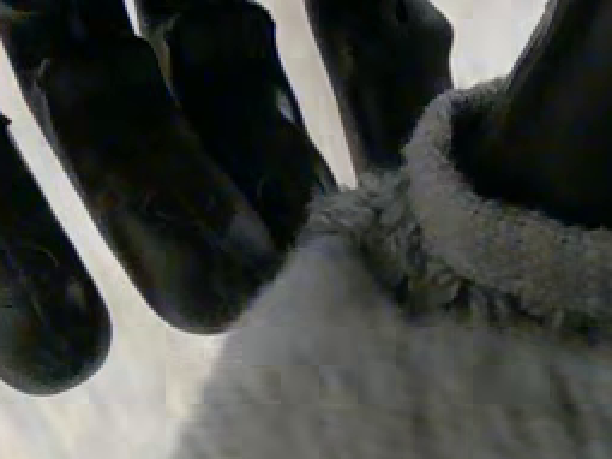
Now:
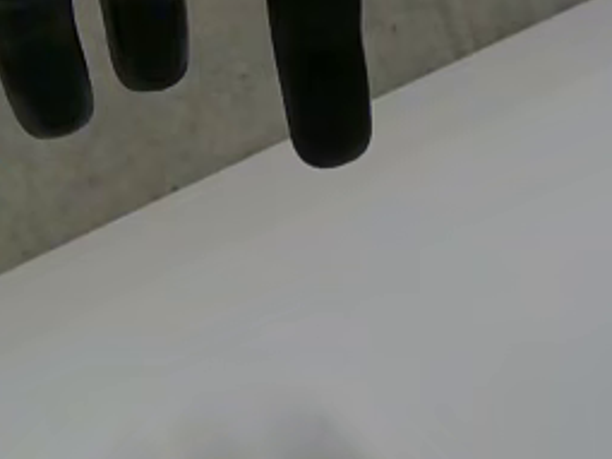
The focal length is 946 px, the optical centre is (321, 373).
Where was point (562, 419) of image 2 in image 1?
out of view
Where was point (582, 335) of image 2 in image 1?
out of view
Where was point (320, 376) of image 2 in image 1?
out of view
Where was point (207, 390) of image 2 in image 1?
out of view
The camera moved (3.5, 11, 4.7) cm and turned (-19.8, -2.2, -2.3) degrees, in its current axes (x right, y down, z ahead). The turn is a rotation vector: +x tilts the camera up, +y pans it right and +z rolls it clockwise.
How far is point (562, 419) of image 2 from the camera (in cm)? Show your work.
In image 1: out of view, so can't triangulate
Estimated depth ≈ 26.5 cm
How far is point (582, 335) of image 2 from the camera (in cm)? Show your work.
In image 1: out of view, so can't triangulate
Estimated depth ≈ 29.9 cm
